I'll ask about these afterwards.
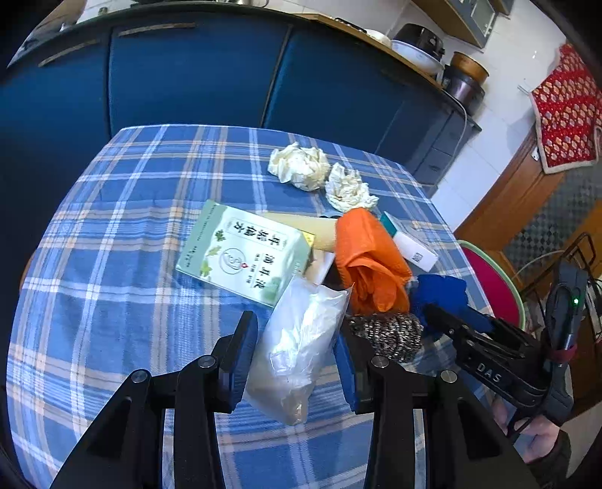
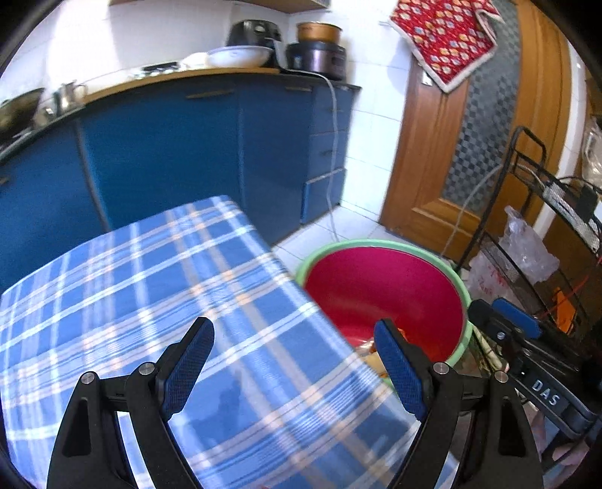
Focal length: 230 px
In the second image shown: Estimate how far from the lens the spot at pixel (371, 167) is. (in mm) 1235 mm
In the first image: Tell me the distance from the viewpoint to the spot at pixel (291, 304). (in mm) 111 mm
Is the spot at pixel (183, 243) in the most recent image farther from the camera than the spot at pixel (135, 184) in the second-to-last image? yes
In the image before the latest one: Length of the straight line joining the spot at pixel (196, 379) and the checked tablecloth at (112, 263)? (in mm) 153 mm
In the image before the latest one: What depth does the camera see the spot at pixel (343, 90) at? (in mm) 516 mm
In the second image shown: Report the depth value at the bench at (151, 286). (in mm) 235 mm
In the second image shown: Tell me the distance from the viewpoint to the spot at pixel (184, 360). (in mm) 76 mm
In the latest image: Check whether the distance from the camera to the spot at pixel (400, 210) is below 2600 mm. yes
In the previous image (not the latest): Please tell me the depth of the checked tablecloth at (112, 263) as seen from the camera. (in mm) 151 mm
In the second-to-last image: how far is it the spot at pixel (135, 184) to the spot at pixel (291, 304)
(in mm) 230 mm
